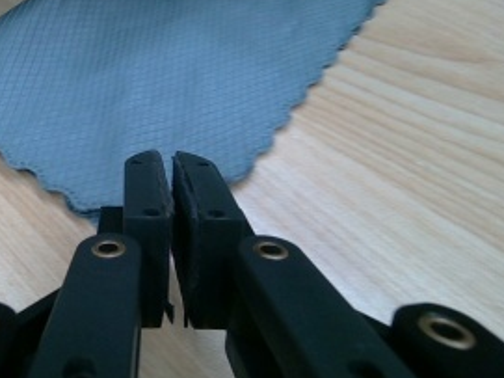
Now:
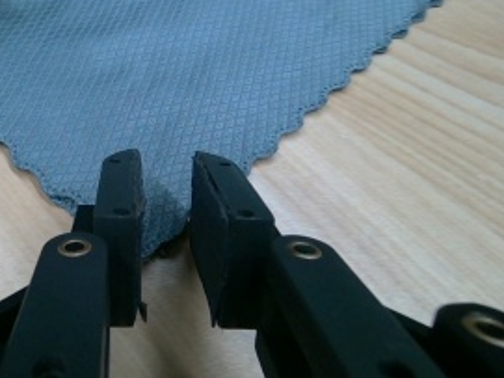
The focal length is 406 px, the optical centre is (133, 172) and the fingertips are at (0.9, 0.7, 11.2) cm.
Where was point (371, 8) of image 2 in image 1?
[330, 10]
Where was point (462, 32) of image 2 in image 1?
[396, 36]
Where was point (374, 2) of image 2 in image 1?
[332, 5]
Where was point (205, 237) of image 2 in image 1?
[176, 234]
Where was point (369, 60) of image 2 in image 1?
[334, 57]
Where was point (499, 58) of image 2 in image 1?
[429, 57]
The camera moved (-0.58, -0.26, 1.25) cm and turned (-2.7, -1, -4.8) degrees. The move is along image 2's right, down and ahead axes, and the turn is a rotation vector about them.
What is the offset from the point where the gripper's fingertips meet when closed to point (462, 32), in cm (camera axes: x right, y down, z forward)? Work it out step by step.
In image 1: (396, 36)
Lens distortion: small
With the camera's turn undone = (396, 36) rotated by (2.7, 1, 4.8) degrees = (422, 36)
Parallax in x = 422 - 462 = -40 px
Pixels from centre = 422 - 133 = 289 px
Depth = (focal length * move right - pixels from centre * move ahead) / parallax = (406 * (-0.58) - 289 * 1.25) / (-40) = (-235.48 - 361.25) / (-40) = -596.73 / (-40) = 14.9 cm
Right of the camera = (x - centre x) * depth / focal length = (462 - 133) * 14.9 / 406 = 12.1 cm
Down from the camera = (y - centre y) * depth / focal length = (32 - 172) * 14.9 / 406 = -5.1 cm
From the fingertips = (right, down, depth) - fingertips = (12.1, -5.1, 14.9) - (0.9, 0.7, 11.2) = (11.2, -5.8, 3.7) cm
Is that point where the fingertips would close? no
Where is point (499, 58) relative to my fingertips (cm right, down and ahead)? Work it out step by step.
In image 1: (429, 57)
Lens distortion: small
With the camera's turn undone = (429, 57) rotated by (2.7, 1, 4.8) degrees = (454, 61)
Parallax in x = 454 - 499 = -45 px
Pixels from centre = 454 - 133 = 321 px
Depth = (focal length * move right - pixels from centre * move ahead) / parallax = (406 * (-0.58) - 321 * 1.25) / (-45) = (-235.48 - 401.25) / (-45) = -636.73 / (-45) = 14.1 cm
Right of the camera = (x - centre x) * depth / focal length = (499 - 133) * 14.1 / 406 = 12.7 cm
Down from the camera = (y - centre y) * depth / focal length = (58 - 172) * 14.1 / 406 = -4.0 cm
From the fingertips = (right, down, depth) - fingertips = (12.7, -4.0, 14.1) - (0.9, 0.7, 11.2) = (11.8, -4.7, 2.9) cm
Is that point where the fingertips would close? no
